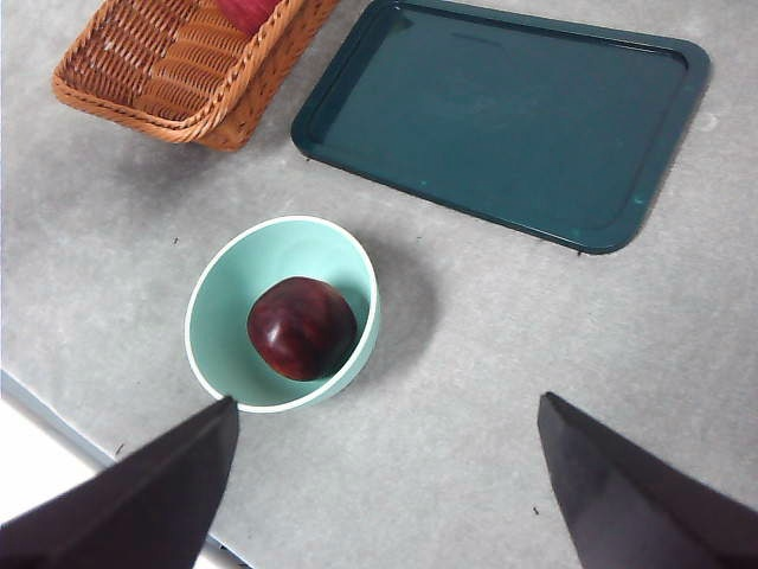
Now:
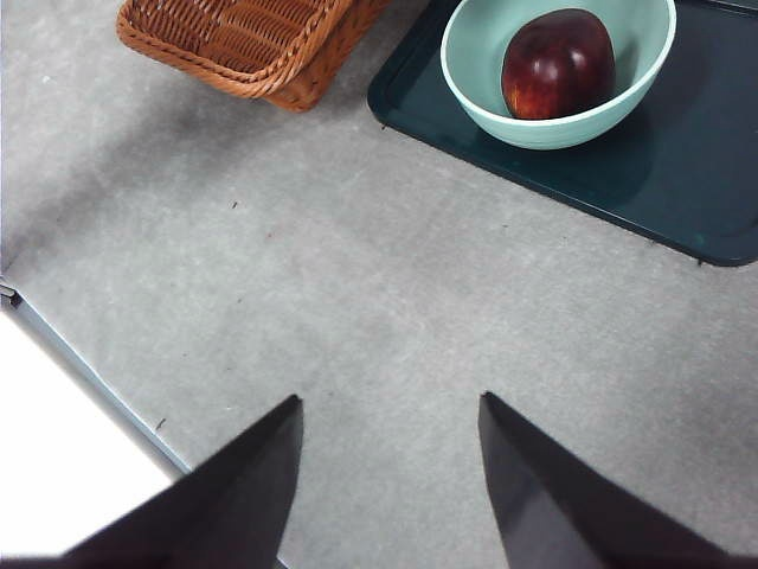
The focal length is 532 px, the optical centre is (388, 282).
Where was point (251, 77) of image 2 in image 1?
[181, 124]
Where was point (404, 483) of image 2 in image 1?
[347, 472]
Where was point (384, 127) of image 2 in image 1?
[308, 159]
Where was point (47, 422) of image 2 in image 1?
[10, 462]
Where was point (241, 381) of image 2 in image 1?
[192, 400]
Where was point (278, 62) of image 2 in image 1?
[205, 109]
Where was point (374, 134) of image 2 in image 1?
[300, 166]
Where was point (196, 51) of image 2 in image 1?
[129, 104]
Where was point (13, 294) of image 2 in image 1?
out of view
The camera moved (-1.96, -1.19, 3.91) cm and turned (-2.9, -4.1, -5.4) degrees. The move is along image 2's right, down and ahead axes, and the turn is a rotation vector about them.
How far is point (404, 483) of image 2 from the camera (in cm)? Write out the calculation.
Same point in image 1: (347, 472)
Lens distortion: small
Corrected for the turn = (347, 472) rotated by (2.9, 4.1, 5.4) degrees = (369, 439)
Shift in y = 439 - 483 = -44 px
Pixels from centre = 439 - 282 = 157 px
Depth = (focal length * move down - pixels from centre * move ahead) / shift = (532 * (-1.19) - 157 * 3.91) / (-44) = (-633.08 - 613.87) / (-44) = -1246.95 / (-44) = 28.3 cm
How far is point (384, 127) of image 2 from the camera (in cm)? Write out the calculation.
Same point in image 1: (308, 159)
Lens distortion: small
Corrected for the turn = (308, 159) rotated by (2.9, 4.1, 5.4) degrees = (359, 126)
Shift in x = 359 - 384 = -25 px
Pixels from centre = 359 - 388 = -29 px
Depth = (focal length * move right - pixels from centre * move ahead) / shift = (532 * (-1.96) - (-29) * 3.91) / (-25) = (-1042.72 - (-113.39)) / (-25) = -929.33 / (-25) = 37.2 cm
